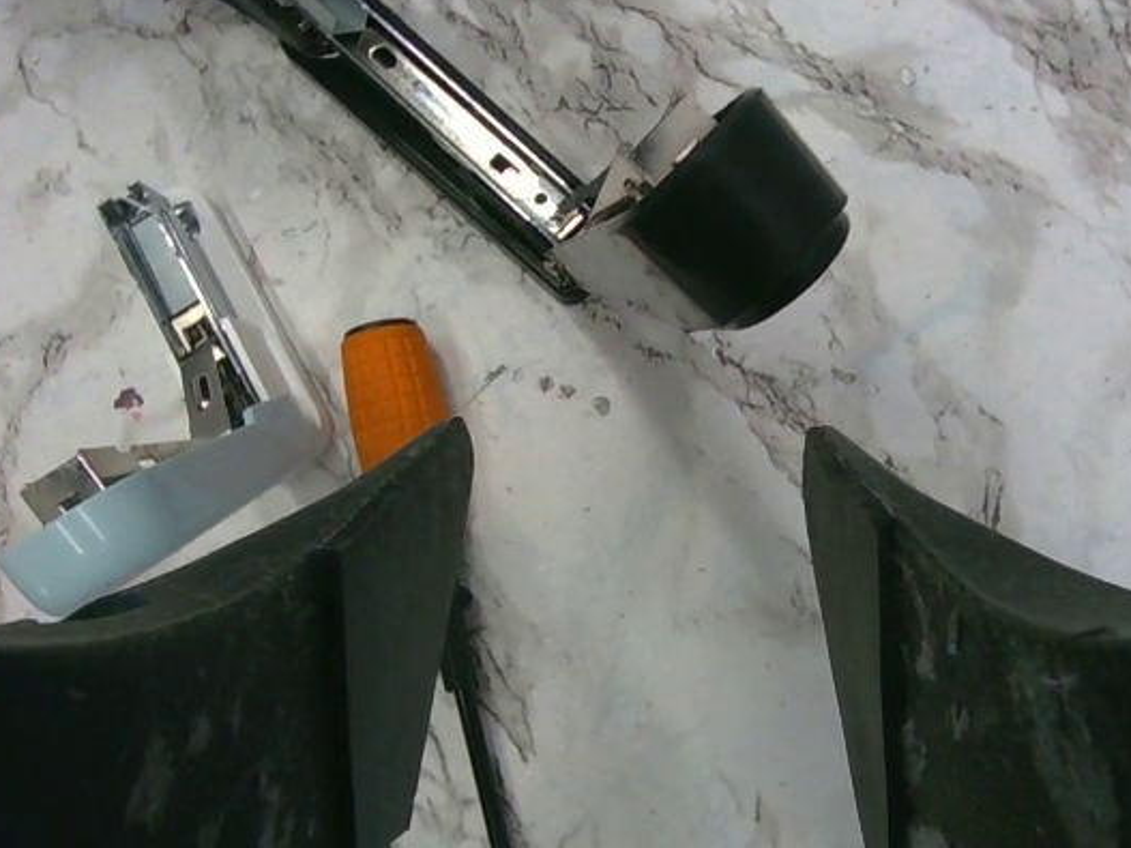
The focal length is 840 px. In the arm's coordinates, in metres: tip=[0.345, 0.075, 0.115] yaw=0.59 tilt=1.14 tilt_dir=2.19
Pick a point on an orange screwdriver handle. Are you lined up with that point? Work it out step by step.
Orange screwdriver handle: at (393, 385)
Spot straight below the gripper: (670, 496)
Error right in the image: about -0.076 m
Error up in the image: about 0.030 m
Image right, in the arm's axes = (cos(yaw), sin(yaw)) = (cos(0.59), sin(0.59)) = (0.831, 0.556)
Image up, in the arm's axes = (-sin(yaw), cos(yaw)) = (-0.556, 0.831)
Move = error right * image right + error up * image up = -0.076 * (0.831, 0.556) + 0.030 * (-0.556, 0.831) = (-0.080, -0.017) m
Target = tip + move = (0.345, 0.075) + (-0.080, -0.017) = (0.265, 0.058) m
Length of the move = sqrt((-0.080)^2 + (-0.017)^2) = 0.082 m
Lined up (within 0.02 m)? 0.082 >= 0.02, so no
